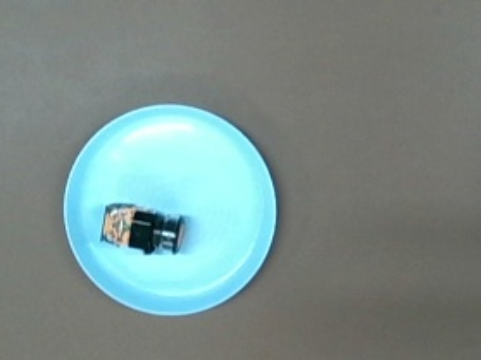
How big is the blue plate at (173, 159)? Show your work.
True span: about 18.6 cm
Edge pixels: (64, 210), (274, 210)
Span in the image = 274 - 64 = 210 px
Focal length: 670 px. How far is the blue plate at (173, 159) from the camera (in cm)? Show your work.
Distance from the camera = focal length * true span / span in the image = 670 * 18.6 / 210 = 59.3 cm
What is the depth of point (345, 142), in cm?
60.5
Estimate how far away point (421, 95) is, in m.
0.603
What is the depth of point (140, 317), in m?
0.616
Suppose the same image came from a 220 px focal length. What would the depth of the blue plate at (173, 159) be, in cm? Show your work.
Distance from the camera = focal length * true span / span in the image = 220 * 18.6 / 210 = 19.5 cm
